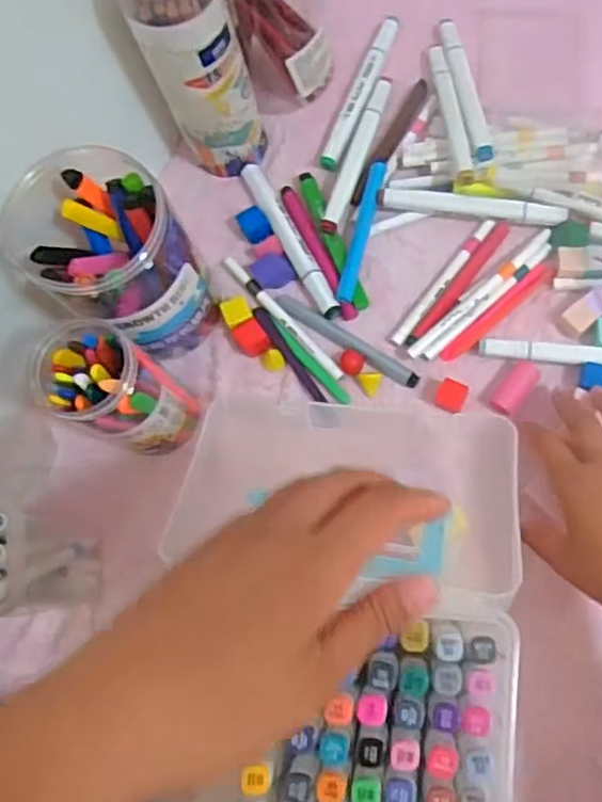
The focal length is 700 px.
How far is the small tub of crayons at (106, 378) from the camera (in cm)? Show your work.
Opposite edges: (37, 349), (200, 419)
Physical size across the line of sight ≈ 11.9 cm
Size in pixels = √((200 − 37)² + (419 − 349)²) = 177 px
Depth = focal length × physical size ÷ size in pixels = 700 × 11.9 ÷ 177 = 47.1 cm
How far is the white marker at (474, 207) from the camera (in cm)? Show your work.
Opposite edges: (380, 197), (567, 217)
Physical size across the line of sight ≈ 14.6 cm
Size in pixels = √((567 − 380)² + (217 − 197)²) = 188 px
Depth = focal length × physical size ÷ size in pixels = 700 × 14.6 ÷ 188 = 54.4 cm
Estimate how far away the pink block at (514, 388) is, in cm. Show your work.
Opposite edges: (534, 363), (497, 411)
Physical size across the line of sight ≈ 4.5 cm
Size in pixels = √((534 − 497)² + (411 − 363)²) = 61 px
Depth = focal length × physical size ÷ size in pixels = 700 × 4.5 ÷ 61 = 51.6 cm
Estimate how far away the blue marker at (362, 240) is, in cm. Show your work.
Opposite edges: (379, 161), (343, 304)
Physical size across the line of sight ≈ 11.8 cm
Size in pixels = √((379 − 343)² + (304 − 161)²) = 147 px
Depth = focal length × physical size ÷ size in pixels = 700 × 11.8 ÷ 147 = 56.2 cm
